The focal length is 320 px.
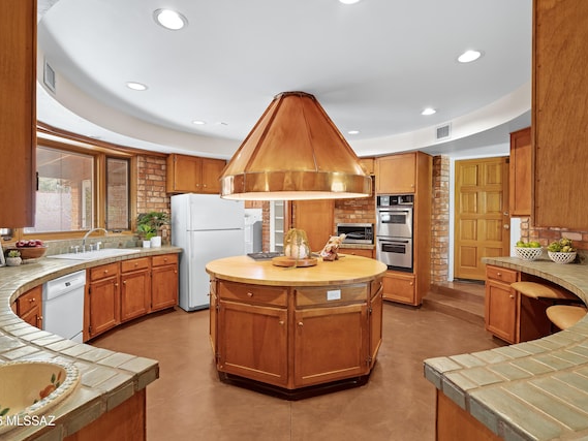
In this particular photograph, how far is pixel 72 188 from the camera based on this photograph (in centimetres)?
402

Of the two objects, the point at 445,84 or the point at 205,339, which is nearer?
the point at 445,84

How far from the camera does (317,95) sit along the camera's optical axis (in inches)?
119

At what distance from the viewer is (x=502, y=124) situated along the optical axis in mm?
3165

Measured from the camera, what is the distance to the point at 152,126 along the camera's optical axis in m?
4.06

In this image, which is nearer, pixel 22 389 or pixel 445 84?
pixel 22 389

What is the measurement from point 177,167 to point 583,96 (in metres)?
4.70

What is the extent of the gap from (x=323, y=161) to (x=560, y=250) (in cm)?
239

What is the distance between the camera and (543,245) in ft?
11.2

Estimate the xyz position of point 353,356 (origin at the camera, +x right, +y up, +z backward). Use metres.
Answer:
(0.44, -1.01, -2.35)

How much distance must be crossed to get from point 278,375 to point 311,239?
3.06 m

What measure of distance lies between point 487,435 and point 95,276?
11.8 ft

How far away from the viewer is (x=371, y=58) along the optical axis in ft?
7.65

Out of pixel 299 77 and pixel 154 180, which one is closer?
pixel 299 77

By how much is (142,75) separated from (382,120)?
2.65m

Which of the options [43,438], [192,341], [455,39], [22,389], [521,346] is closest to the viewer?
[43,438]

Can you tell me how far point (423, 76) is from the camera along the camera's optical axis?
2.65 m

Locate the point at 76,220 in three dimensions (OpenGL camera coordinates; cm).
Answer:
(-276, 0, -406)

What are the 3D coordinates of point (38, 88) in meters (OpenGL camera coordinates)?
(-1.85, 0.96, -2.32)

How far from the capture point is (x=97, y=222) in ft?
14.1

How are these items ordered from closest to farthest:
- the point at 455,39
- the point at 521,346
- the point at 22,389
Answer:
1. the point at 22,389
2. the point at 521,346
3. the point at 455,39

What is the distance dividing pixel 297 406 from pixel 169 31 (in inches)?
102

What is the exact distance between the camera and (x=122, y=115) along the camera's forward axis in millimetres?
3641
